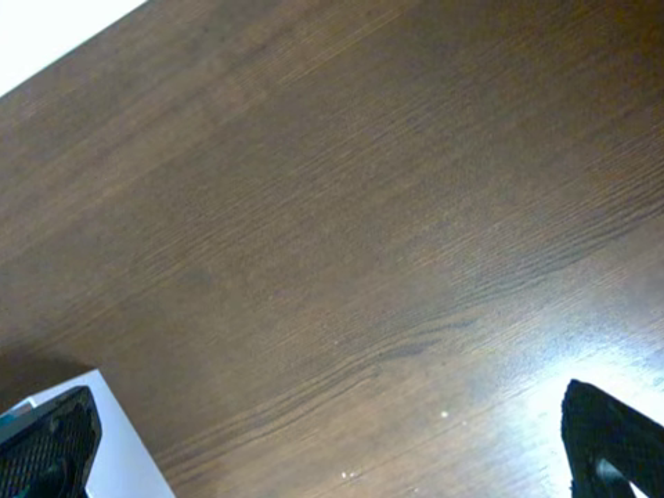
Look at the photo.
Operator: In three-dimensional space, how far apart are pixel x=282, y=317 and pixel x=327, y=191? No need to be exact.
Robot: 5 inches
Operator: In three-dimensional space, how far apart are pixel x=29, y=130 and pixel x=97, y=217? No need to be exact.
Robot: 4 inches
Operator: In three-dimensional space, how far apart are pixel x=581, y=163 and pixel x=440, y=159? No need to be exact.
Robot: 5 inches
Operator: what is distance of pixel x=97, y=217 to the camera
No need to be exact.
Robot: 17 inches
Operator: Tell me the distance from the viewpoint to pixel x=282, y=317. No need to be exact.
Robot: 16 inches
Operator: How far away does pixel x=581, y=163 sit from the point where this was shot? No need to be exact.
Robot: 16 inches
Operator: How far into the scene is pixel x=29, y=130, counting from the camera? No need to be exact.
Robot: 17 inches
